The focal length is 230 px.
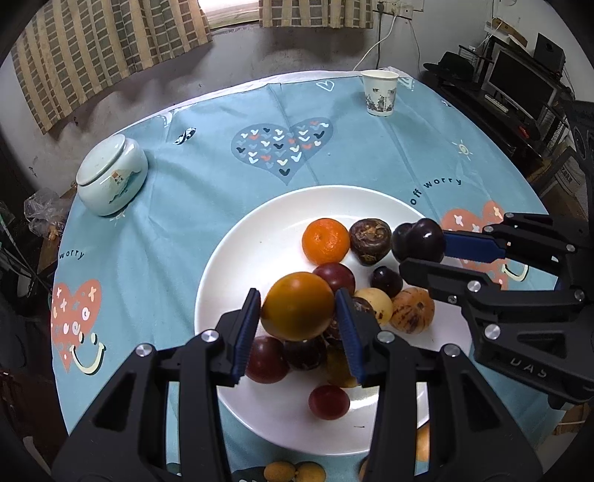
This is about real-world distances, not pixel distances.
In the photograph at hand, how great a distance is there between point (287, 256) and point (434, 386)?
0.592 feet

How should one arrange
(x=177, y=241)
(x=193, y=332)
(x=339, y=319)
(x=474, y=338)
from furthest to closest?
(x=177, y=241), (x=193, y=332), (x=339, y=319), (x=474, y=338)

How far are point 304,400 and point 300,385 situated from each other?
1.5 centimetres

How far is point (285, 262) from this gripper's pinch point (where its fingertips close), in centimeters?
9.2

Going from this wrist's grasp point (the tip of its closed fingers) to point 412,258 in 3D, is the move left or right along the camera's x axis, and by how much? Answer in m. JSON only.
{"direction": "right", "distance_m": 0.064}

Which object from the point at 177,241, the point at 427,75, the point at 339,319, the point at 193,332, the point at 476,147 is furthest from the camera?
the point at 427,75

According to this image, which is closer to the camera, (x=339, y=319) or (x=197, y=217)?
(x=339, y=319)

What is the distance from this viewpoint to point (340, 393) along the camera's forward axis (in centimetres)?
14.1

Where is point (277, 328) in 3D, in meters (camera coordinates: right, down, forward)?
(-0.010, 0.048, 0.111)

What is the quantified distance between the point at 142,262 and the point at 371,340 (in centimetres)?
26.4

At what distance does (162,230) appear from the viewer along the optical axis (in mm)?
251

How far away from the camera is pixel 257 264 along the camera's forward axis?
218 millimetres

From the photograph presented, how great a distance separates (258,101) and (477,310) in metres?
0.472

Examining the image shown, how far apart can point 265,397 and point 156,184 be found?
319 millimetres

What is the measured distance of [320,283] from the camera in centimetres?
11.7

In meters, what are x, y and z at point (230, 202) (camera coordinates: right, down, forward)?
(-0.082, -0.040, 0.272)

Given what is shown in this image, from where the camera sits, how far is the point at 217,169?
0.303 meters

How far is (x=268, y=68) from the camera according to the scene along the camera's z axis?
78.9 centimetres

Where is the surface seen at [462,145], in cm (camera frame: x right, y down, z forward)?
(30.4, -16.6, 31.6)

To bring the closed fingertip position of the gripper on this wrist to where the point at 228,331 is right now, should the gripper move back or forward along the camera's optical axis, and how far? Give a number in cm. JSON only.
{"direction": "back", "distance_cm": 4.7}

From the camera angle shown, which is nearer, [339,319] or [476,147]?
[339,319]

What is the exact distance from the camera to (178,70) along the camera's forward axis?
2.137ft

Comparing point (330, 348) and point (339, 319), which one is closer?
point (339, 319)

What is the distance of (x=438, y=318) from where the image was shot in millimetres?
182

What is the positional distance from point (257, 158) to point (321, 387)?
0.292m

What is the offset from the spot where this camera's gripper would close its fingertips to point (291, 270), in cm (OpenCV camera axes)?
(-0.6, -0.1, 8.8)

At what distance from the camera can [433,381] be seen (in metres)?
0.060
